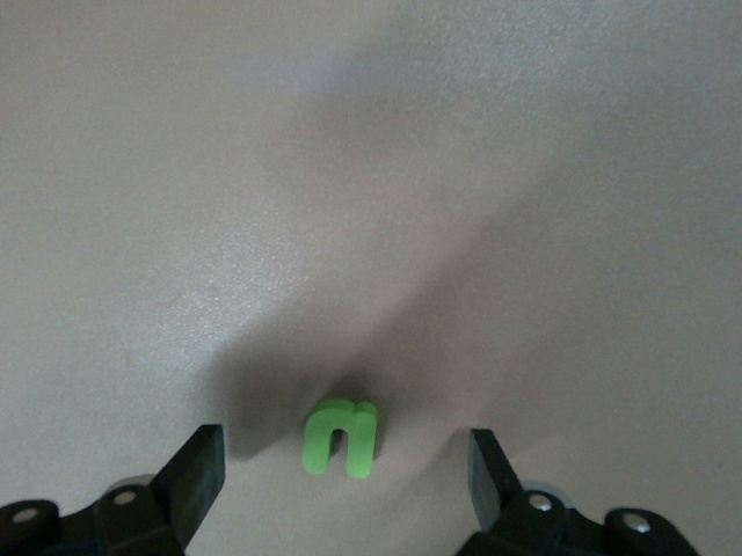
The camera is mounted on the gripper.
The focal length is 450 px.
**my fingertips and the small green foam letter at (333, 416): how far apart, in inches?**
It measures 1 inch.

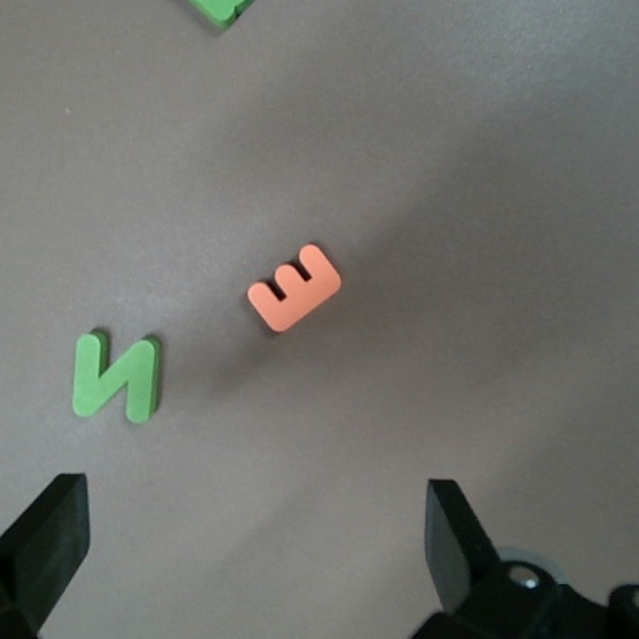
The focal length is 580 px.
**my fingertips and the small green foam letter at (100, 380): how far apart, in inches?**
It measures 3 inches.

